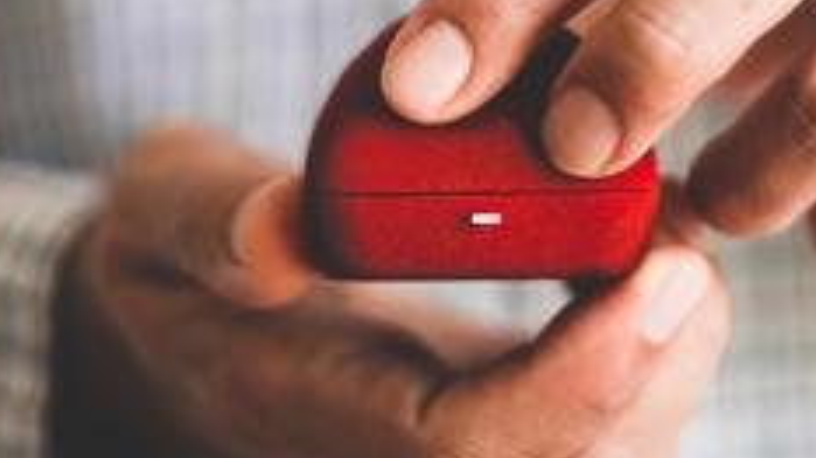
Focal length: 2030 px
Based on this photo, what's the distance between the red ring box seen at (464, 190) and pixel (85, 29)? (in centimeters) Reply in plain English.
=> The estimated distance from pixel (85, 29) to the red ring box seen at (464, 190) is 21.7cm.
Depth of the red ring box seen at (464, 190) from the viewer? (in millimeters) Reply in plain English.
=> From the viewpoint of this photo, the red ring box seen at (464, 190) is 328mm away.
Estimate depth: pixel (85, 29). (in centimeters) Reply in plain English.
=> Pixel (85, 29) appears at a camera distance of 51.7cm.
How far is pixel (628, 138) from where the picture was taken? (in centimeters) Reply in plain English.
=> Measured from the camera, pixel (628, 138) is 32.1cm away.
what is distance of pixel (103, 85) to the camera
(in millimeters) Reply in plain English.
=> The depth of pixel (103, 85) is 521mm.
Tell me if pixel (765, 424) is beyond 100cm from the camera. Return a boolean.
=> False
